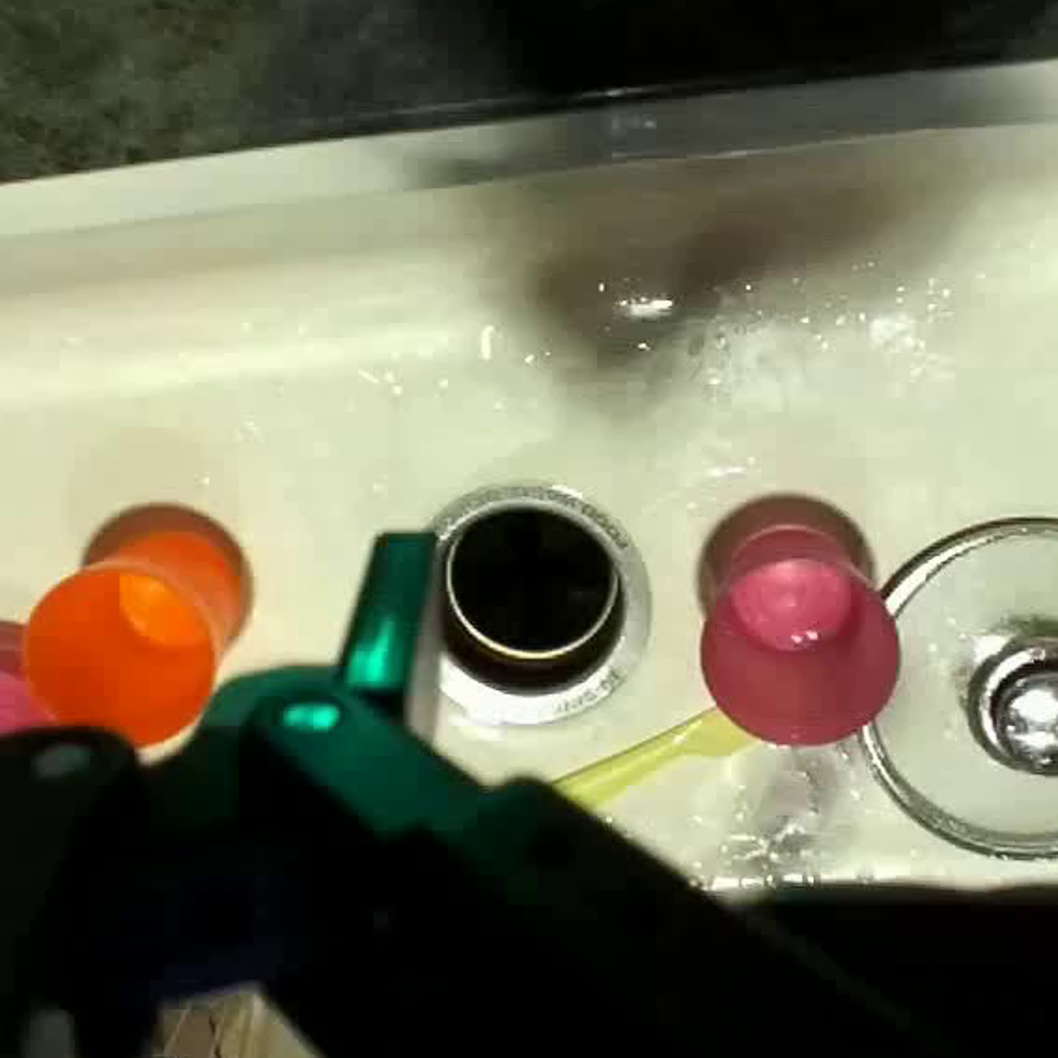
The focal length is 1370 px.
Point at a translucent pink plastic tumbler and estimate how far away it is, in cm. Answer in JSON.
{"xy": [799, 626], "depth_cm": 58.0}
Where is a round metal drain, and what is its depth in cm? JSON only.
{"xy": [549, 598], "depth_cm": 61.8}
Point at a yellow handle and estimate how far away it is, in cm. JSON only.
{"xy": [616, 771], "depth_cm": 62.8}
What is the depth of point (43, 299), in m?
0.602
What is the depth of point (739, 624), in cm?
57.8
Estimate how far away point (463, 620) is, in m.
0.622
